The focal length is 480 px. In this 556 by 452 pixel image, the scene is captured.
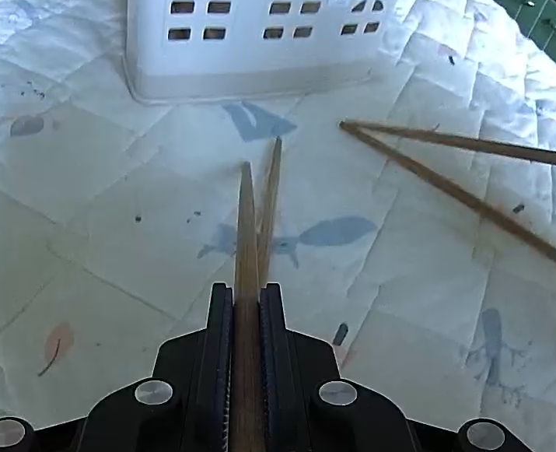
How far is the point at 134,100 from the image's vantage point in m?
0.302

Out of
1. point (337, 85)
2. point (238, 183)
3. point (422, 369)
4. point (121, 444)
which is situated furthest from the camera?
point (337, 85)

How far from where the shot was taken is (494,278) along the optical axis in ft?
0.922

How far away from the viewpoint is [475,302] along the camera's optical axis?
26.7 centimetres

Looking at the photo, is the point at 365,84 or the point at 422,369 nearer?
the point at 422,369

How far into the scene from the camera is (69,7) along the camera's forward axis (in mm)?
350

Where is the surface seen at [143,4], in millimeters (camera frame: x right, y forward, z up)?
(-77, 248, 127)

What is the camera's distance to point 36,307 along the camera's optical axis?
206 millimetres

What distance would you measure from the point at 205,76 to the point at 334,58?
0.100 meters

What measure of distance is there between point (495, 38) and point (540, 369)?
0.386 m

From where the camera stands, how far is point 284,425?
0.077 meters

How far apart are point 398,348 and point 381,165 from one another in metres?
0.132

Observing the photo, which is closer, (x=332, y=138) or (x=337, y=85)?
(x=332, y=138)

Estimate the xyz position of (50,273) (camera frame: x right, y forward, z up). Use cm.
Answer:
(-11.2, 21.8, -2.5)

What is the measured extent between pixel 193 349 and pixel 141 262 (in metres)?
0.147

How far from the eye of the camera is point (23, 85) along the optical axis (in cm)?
28.6

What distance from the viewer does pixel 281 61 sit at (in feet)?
1.033

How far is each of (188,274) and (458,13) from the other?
44.4cm

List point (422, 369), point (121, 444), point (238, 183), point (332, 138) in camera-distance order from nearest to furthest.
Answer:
point (121, 444) < point (422, 369) < point (238, 183) < point (332, 138)

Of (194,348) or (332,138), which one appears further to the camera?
(332,138)

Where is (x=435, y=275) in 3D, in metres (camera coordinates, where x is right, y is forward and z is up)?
(0.093, 0.272, -0.030)

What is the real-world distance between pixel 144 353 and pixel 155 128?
5.80 inches

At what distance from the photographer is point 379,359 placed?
0.233m
